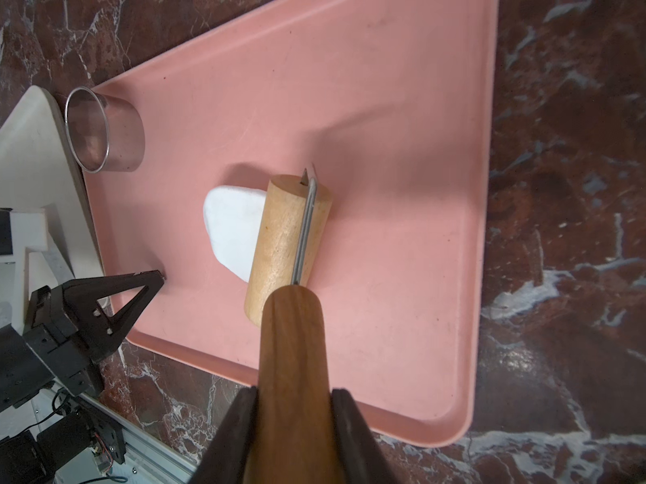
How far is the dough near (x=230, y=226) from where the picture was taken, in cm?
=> The camera is 21.2 centimeters from the dough near (x=230, y=226).
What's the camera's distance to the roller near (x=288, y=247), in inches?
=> 6.3 inches.
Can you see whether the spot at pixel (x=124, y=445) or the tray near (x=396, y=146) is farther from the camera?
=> The spot at pixel (x=124, y=445), I'd say.
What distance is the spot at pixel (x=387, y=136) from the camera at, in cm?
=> Roughly 16.9 centimeters.
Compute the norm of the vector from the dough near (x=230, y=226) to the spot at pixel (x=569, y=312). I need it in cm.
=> That's roughly 21.4 centimeters.
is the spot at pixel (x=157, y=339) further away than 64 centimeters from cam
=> No.
